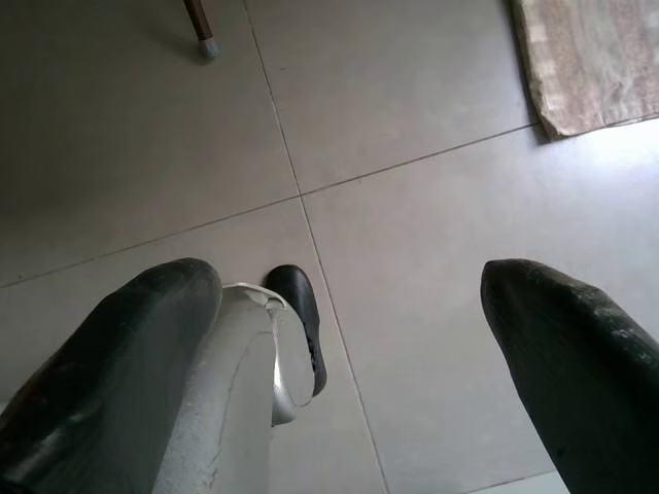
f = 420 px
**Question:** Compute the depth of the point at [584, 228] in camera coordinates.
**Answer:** 609 millimetres

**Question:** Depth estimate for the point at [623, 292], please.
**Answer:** 606 millimetres

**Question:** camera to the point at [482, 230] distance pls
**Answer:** 617 millimetres

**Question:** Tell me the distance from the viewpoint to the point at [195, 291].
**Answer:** 90 millimetres

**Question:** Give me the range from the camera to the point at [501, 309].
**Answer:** 92 millimetres

